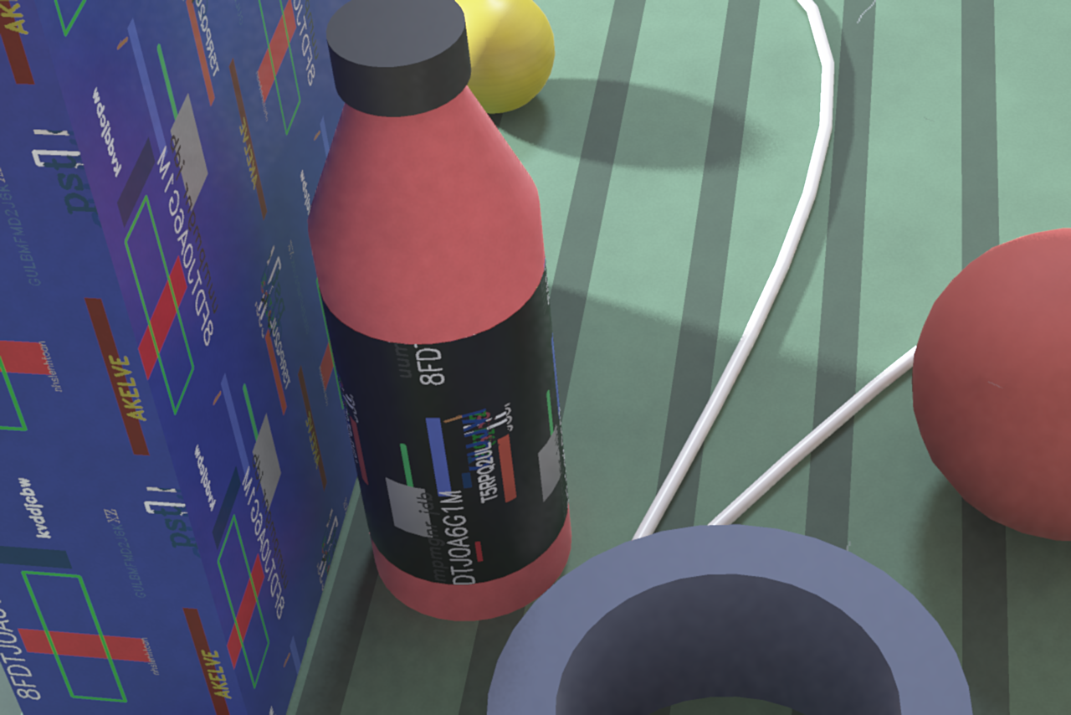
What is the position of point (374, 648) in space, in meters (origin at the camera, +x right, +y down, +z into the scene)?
(-0.042, 0.076, 0.512)

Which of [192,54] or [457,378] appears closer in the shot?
[192,54]

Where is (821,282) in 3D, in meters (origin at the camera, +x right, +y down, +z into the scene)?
(0.088, -0.023, 0.601)

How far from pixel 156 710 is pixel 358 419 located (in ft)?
0.278

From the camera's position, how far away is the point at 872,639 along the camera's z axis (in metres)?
0.443

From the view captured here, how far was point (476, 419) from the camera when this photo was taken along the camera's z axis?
0.466m

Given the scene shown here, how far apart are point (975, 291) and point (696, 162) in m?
0.171

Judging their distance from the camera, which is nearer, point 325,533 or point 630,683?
point 630,683

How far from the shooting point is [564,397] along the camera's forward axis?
573mm

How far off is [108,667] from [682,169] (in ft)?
0.894

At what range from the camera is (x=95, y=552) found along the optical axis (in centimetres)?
43.1

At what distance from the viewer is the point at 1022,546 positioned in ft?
1.707

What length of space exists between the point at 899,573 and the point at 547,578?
0.093m

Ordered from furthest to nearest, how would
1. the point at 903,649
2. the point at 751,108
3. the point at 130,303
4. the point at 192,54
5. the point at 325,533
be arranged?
the point at 751,108, the point at 325,533, the point at 903,649, the point at 192,54, the point at 130,303

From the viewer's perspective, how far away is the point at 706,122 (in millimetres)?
663

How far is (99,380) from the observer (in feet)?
1.282

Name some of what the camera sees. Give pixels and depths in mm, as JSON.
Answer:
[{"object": "ball", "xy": [507, 52], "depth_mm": 645}]

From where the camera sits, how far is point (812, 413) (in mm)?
561
